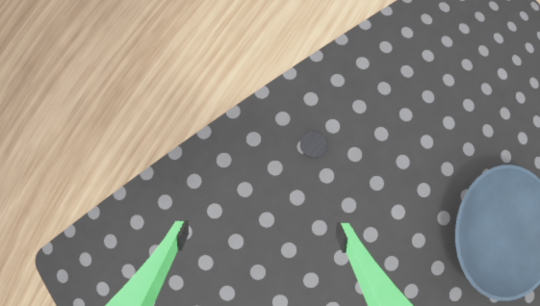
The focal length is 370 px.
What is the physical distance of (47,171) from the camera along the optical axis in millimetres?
307

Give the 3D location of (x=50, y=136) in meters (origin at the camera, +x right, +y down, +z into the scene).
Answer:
(-0.210, -0.017, 0.315)

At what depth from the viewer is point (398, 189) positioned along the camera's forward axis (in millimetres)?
298

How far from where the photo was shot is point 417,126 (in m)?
0.309

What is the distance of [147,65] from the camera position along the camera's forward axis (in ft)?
1.076

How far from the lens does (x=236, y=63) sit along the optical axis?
1.070 ft

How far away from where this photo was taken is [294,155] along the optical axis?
1.002ft

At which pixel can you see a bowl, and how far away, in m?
(506,233), 0.282 m

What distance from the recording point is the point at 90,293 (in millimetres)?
281

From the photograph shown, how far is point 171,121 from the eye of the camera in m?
0.315

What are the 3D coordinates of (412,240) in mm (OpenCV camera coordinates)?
(118, 71, 288)
